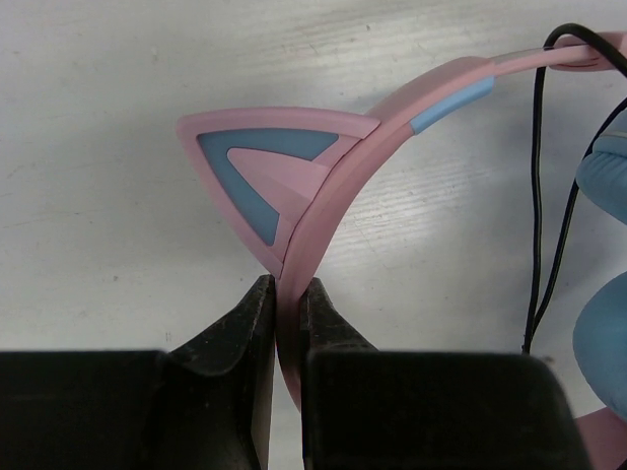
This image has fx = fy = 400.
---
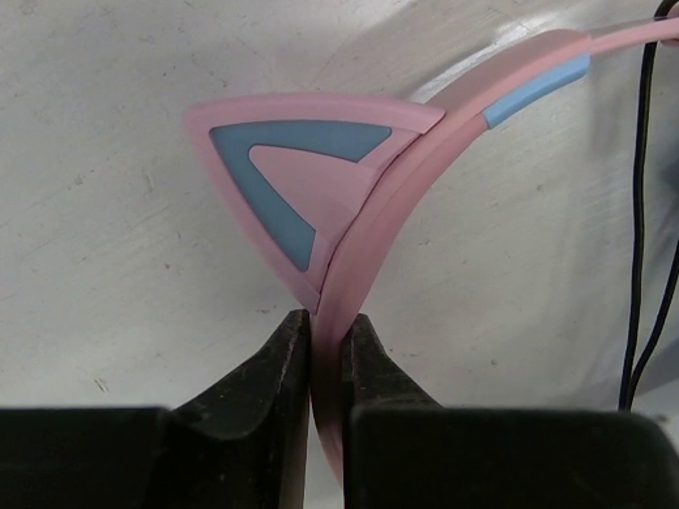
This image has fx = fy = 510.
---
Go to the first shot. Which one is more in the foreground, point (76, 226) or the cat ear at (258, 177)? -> cat ear at (258, 177)
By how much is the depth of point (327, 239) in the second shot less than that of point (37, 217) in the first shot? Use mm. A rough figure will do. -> 88
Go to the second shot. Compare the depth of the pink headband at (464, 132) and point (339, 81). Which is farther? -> point (339, 81)
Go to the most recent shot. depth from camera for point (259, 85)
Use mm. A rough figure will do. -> 135
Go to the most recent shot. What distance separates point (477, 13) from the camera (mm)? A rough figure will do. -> 131
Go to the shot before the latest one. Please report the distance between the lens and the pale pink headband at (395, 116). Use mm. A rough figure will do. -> 102
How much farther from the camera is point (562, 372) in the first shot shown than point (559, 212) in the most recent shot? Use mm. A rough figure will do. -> 89
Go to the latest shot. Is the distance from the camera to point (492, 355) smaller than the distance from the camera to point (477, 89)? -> No.
